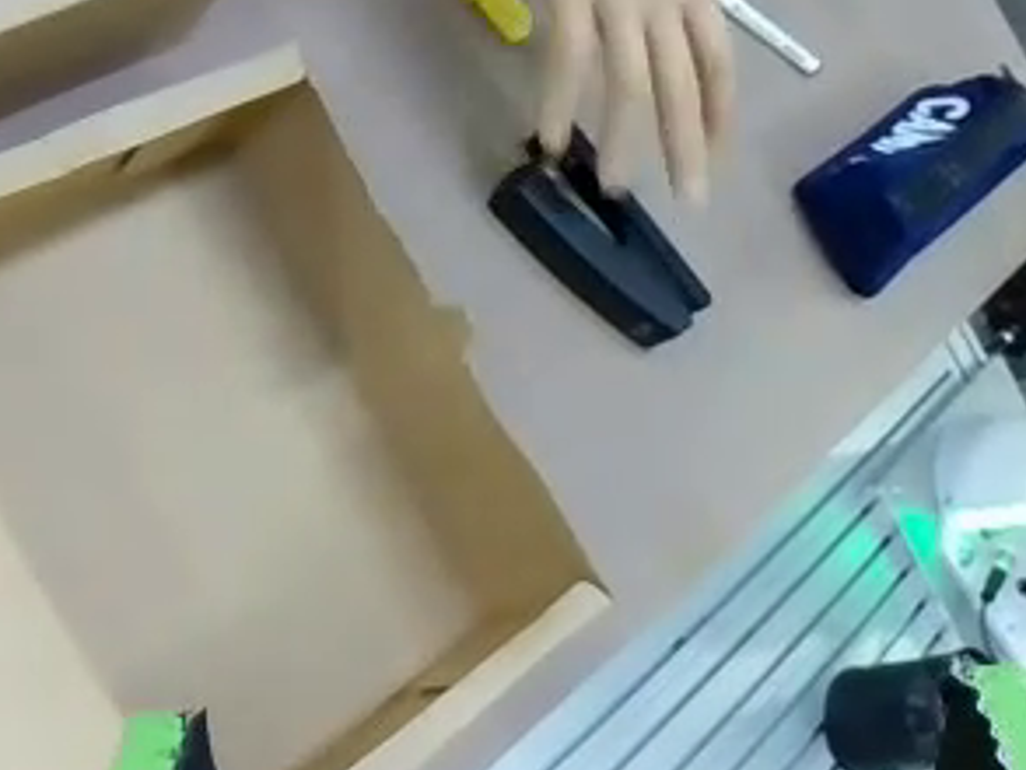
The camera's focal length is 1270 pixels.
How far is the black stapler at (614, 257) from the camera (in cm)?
63.2
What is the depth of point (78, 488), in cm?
45.5
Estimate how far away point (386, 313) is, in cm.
49.4
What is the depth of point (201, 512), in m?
0.480
